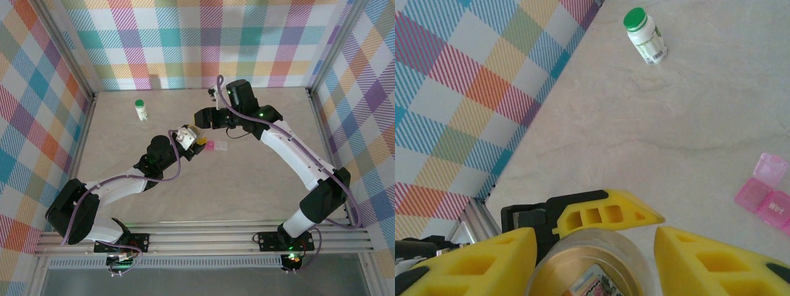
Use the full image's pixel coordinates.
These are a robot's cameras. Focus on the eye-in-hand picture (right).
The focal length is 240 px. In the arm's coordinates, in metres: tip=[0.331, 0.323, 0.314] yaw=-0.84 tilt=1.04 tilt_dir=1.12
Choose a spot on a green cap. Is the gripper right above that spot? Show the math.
Green cap: pixel (634, 18)
Spot straight below the gripper: (593, 240)
Gap right in the image ≈ -0.028 m (measured parallel to the ground, though from here the point appears right of the landing spot)
Gap up in the image ≈ 0.373 m
Image right, in the arm's axes = (cos(yaw), sin(yaw)) = (cos(-0.84), sin(-0.84)) = (0.667, -0.745)
Image up, in the arm's axes = (-sin(yaw), cos(yaw)) = (0.745, 0.667)
Move = gap right · image right + gap up · image up = -0.028 · (0.667, -0.745) + 0.373 · (0.745, 0.667) = (0.259, 0.270) m
New position = tip + move = (0.331, 0.323) + (0.259, 0.270) = (0.590, 0.593) m
Distance to move = √(0.259² + 0.270²) = 0.374 m
Lined up (within 0.02 m)? 0.374 ≥ 0.02, so no
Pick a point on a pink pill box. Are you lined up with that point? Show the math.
Pink pill box: pixel (768, 197)
Spot straight below the gripper: (593, 240)
Gap right in the image ≈ 0.074 m
Gap up in the image ≈ 0.066 m
Image right, in the arm's axes = (cos(yaw), sin(yaw)) = (cos(-0.84), sin(-0.84)) = (0.667, -0.745)
Image up, in the arm's axes = (-sin(yaw), cos(yaw)) = (0.745, 0.667)
Move = gap right · image right + gap up · image up = 0.074 · (0.667, -0.745) + 0.066 · (0.745, 0.667) = (0.099, -0.011) m
New position = tip + move = (0.331, 0.323) + (0.099, -0.011) = (0.430, 0.312) m
Distance to move = √(0.099² + (-0.011)²) = 0.100 m
Lined up (within 0.02 m)? 0.100 ≥ 0.02, so no
